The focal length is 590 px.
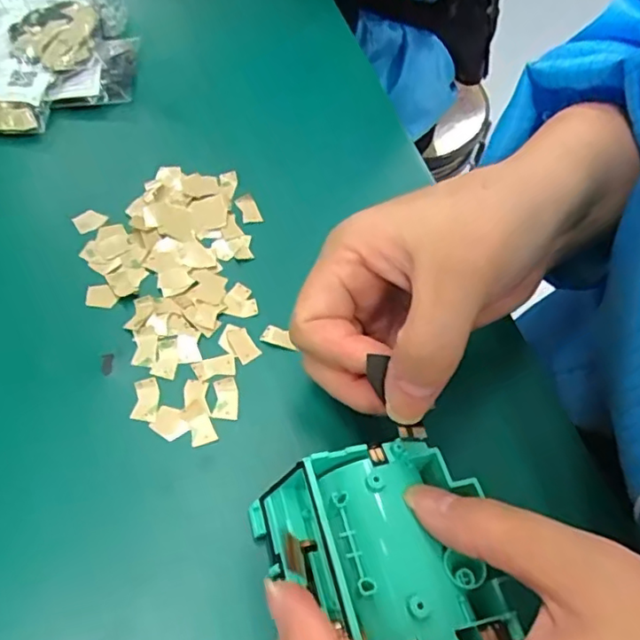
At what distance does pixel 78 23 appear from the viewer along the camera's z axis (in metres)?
0.381

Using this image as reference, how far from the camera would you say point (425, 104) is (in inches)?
25.88

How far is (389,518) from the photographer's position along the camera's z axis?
20.5 centimetres

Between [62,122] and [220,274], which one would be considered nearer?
[220,274]

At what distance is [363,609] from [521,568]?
0.051 meters

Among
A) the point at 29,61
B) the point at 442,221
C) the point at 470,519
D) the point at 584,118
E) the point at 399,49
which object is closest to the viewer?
the point at 470,519

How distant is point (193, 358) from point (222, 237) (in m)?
0.081

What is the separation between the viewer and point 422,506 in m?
0.207

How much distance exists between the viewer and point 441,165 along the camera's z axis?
2.675 feet

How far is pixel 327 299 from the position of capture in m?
0.231

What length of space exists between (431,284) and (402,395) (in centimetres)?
4.1

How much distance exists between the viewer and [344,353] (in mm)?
227

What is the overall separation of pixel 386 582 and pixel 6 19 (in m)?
0.423

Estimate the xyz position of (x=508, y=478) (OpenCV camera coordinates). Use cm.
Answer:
(8.6, 7.3, 27.6)

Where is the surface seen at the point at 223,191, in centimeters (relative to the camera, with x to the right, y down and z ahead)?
(-5.6, -7.4, 34.2)

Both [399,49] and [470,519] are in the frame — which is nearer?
[470,519]

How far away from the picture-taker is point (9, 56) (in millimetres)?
368

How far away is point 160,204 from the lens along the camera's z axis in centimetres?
32.6

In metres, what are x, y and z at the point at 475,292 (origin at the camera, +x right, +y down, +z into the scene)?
(0.053, -0.009, 0.209)

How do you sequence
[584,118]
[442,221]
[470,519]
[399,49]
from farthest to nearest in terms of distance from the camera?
[399,49] > [584,118] > [442,221] > [470,519]

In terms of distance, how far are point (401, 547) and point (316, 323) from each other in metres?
0.087

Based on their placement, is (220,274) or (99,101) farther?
(99,101)

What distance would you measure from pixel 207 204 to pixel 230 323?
3.30 inches
